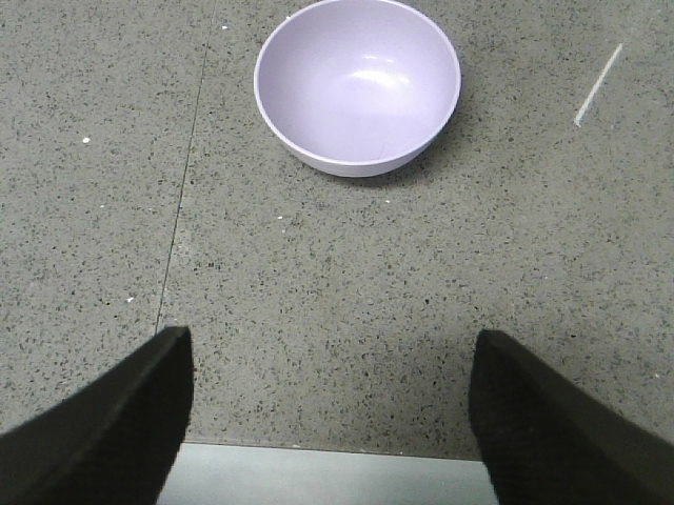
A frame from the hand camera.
The side-to-side move that centers the gripper on the bowl @ (x=356, y=78) is 1.6 cm to the right.
The bowl @ (x=356, y=78) lies ahead of the gripper tips, along the gripper axis, by 30.4 cm.
